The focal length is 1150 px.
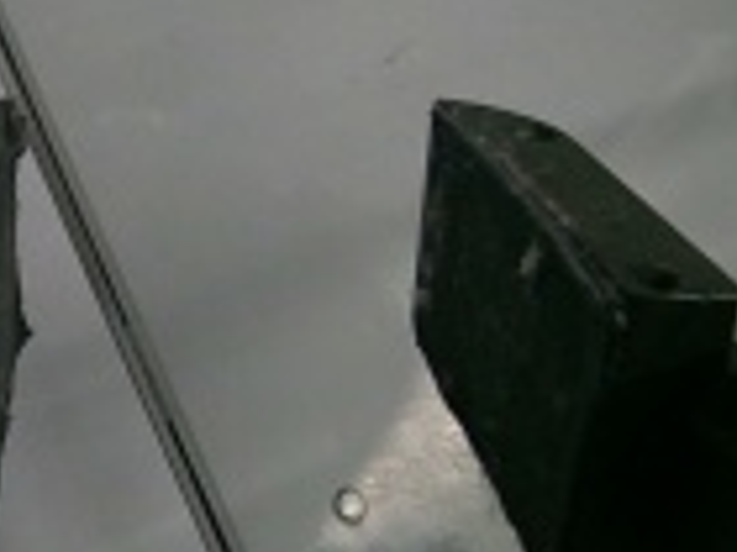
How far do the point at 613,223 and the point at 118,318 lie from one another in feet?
0.173

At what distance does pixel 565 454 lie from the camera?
82 mm

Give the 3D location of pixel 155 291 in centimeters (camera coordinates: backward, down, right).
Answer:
(-11.8, 0.2, -2.2)

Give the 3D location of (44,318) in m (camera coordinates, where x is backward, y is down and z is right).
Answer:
(-0.114, 0.004, -0.033)

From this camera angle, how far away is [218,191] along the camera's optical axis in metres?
0.125

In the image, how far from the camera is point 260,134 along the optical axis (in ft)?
0.425

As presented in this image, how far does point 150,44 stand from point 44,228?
0.92 inches

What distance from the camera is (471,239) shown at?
93 mm

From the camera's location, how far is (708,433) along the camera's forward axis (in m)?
0.079

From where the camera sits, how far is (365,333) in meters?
0.141

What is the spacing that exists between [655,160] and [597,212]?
0.324ft

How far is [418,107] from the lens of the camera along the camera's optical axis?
0.148 metres

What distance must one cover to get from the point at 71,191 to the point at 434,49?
59 millimetres

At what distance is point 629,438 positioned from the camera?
0.080m

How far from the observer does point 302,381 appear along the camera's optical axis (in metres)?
0.133

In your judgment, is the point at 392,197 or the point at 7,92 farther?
the point at 392,197

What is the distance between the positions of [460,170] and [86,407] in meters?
0.054

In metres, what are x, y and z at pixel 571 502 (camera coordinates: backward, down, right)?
(-0.083, 0.015, 0.013)

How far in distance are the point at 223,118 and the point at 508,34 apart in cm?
5.2
